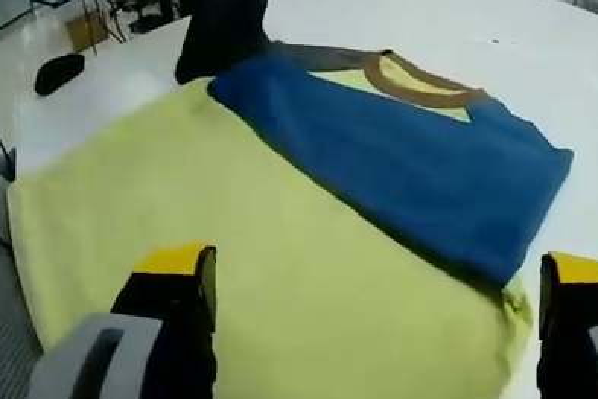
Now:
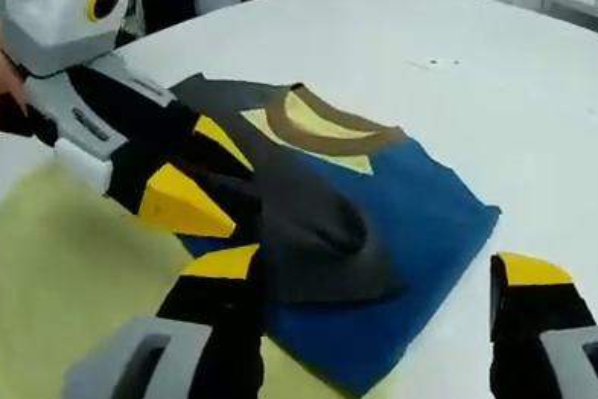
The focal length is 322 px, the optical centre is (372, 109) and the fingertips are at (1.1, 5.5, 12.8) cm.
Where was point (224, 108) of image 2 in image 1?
[323, 67]
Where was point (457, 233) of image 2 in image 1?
[543, 169]
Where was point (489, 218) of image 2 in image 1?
[564, 159]
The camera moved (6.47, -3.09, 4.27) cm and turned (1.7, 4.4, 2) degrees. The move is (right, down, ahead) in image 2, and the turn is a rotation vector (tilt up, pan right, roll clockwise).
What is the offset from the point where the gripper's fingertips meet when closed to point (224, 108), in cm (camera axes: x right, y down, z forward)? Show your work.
Same point in image 1: (323, 67)
Lens distortion: too large to triangulate
Depth ≈ 29.1 cm
Right of the camera ≈ -14.4 cm
Down from the camera ≈ 0.0 cm
From the fingertips = (right, down, depth) − fingertips = (-14.4, 0.0, 29.1) − (1.1, 5.5, 12.8) = (-15.5, -5.5, 16.3) cm
Between the fingers? no
